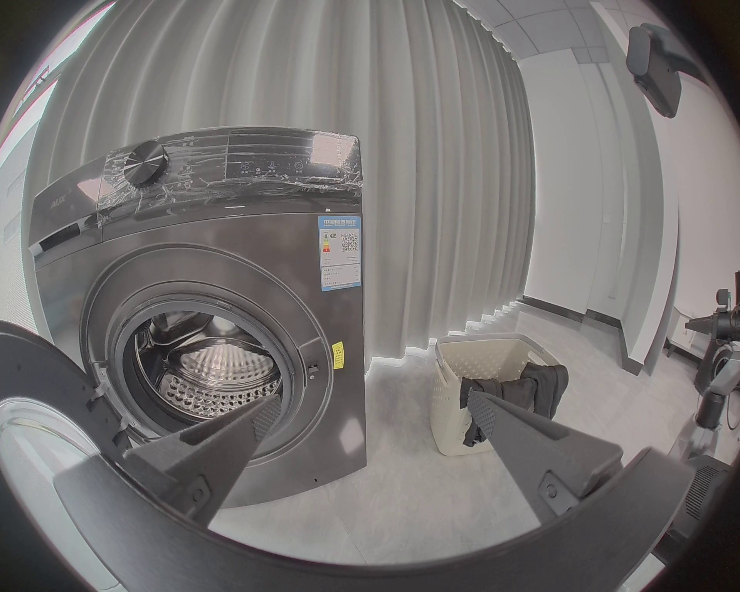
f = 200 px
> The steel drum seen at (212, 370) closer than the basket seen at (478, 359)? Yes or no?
yes
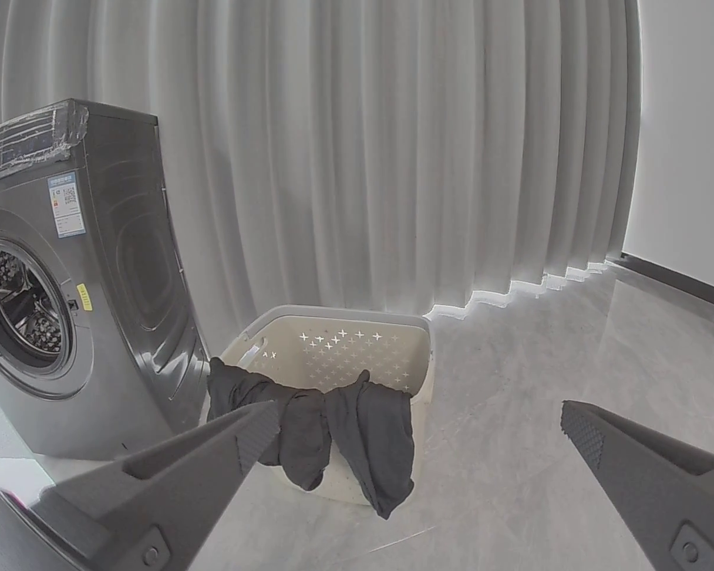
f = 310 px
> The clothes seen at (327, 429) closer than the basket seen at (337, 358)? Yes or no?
yes
